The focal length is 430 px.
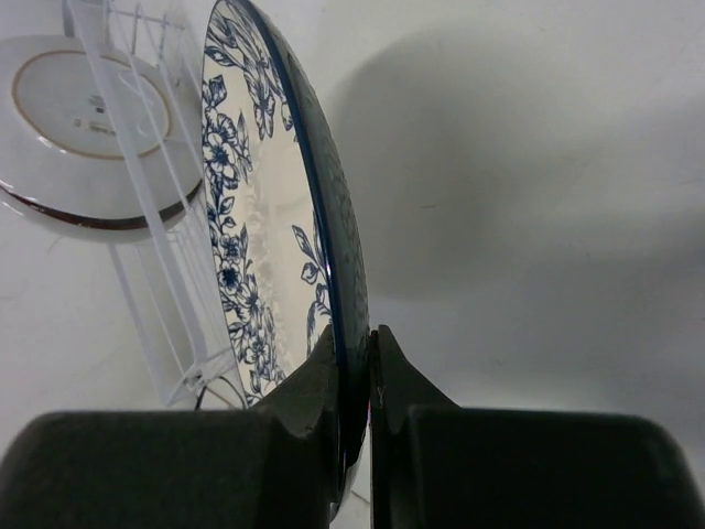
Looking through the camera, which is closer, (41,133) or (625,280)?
(625,280)

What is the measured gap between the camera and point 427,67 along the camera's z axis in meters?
0.233

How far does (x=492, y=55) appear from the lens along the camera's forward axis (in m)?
0.202

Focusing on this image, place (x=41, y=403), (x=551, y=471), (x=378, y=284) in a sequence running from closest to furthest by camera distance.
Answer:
1. (x=551, y=471)
2. (x=378, y=284)
3. (x=41, y=403)

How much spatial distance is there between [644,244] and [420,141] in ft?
0.422

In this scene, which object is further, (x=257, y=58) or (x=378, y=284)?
(x=378, y=284)

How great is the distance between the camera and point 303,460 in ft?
0.153

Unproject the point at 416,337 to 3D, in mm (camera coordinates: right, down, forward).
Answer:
(40, 47, 293)

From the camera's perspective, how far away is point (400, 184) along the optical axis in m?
0.271

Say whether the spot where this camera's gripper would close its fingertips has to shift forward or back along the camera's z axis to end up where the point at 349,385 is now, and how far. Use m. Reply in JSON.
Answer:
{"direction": "back", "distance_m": 0.041}

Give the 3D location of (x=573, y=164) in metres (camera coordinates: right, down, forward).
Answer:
(0.092, -0.044, 0.184)

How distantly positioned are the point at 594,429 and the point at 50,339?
95.6 cm

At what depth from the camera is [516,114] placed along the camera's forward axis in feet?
0.654

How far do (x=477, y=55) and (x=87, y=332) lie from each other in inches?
33.72

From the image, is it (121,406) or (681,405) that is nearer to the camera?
(681,405)

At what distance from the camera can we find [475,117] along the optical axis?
0.217 metres

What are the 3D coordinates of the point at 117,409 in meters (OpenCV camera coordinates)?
(-0.466, 0.275, 0.831)

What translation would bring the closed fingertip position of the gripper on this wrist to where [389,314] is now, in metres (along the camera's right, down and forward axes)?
(0.025, 0.011, 0.163)

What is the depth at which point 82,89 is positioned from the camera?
0.399 metres

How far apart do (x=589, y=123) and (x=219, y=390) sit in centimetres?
71.5

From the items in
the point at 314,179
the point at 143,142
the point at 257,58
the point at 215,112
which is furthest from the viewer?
the point at 143,142

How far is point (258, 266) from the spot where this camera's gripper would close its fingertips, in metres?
0.115

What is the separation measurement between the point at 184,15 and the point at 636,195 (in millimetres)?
515

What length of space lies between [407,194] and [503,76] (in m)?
0.089

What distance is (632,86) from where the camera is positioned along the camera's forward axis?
0.524ft

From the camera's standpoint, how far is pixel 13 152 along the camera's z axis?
0.353m

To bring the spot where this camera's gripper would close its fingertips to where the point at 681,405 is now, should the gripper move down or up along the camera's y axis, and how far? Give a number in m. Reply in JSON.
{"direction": "down", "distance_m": 0.032}
